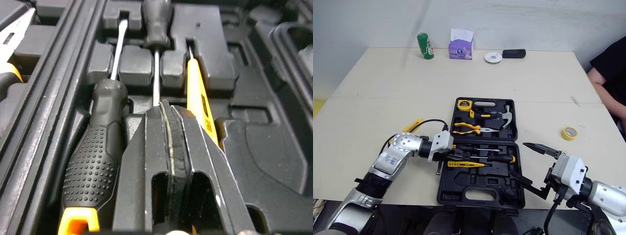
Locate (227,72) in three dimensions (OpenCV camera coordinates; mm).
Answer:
(48, -30, 130)

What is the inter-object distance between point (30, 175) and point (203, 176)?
0.247 feet

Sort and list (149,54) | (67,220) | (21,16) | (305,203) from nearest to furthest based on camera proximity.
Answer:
(67,220) → (305,203) → (149,54) → (21,16)

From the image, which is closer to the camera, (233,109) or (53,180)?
(53,180)

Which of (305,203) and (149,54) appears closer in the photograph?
(305,203)

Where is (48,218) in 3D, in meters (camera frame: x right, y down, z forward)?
(-0.046, 0.043, 0.080)

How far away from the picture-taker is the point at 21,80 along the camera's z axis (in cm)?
13.0

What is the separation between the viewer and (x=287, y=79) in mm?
129

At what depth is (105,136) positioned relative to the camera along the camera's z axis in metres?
0.096

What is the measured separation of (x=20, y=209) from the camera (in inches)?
3.02

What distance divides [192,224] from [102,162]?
4.4 cm

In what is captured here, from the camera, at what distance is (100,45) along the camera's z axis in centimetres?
14.3

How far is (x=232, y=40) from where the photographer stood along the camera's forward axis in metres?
0.175

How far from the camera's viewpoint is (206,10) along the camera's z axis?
174 mm

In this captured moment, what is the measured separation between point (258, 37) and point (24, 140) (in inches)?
7.13

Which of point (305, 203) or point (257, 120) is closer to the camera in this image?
point (305, 203)

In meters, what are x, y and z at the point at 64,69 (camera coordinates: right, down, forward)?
(-0.058, -0.030, 0.119)

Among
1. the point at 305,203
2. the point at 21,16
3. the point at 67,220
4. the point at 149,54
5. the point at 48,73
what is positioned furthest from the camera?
the point at 21,16

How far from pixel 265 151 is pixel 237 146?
23 millimetres

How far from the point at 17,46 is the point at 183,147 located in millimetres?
150

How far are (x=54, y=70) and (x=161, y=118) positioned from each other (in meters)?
0.085

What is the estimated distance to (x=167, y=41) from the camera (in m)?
0.145

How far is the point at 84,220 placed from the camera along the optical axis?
7.2cm
